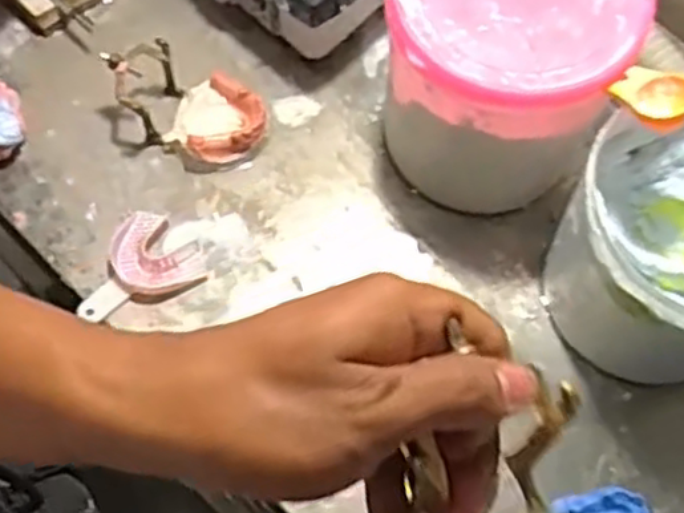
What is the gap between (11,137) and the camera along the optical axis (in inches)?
25.18

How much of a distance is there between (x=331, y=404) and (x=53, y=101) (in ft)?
1.660

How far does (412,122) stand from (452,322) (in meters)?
0.417

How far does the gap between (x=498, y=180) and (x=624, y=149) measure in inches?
4.47

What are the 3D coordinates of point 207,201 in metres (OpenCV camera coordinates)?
(-0.101, -0.041, 0.650)

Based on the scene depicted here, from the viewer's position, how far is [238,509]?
135.6 centimetres

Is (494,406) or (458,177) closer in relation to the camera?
(494,406)

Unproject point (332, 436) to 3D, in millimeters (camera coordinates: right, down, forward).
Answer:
(-3, 54, 256)

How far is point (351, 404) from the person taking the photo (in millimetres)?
258

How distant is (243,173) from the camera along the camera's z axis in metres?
0.670

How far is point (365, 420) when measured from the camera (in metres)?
0.256

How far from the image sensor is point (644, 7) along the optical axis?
53.1cm

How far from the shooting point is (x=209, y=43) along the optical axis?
71.3cm

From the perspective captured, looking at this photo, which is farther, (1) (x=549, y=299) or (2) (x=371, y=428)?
(1) (x=549, y=299)

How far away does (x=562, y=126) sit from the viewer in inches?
20.93

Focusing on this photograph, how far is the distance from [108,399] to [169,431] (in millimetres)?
23

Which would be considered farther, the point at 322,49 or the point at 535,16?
the point at 322,49

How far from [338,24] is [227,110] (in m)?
0.113

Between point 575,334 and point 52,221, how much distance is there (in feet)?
1.274

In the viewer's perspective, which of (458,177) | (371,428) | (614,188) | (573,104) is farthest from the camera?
(458,177)

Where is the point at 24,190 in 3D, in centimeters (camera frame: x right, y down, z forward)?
(-23.8, -4.9, 65.1)

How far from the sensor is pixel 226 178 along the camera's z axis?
668 millimetres

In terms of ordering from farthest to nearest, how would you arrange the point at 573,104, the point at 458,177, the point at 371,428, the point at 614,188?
the point at 458,177 → the point at 614,188 → the point at 573,104 → the point at 371,428
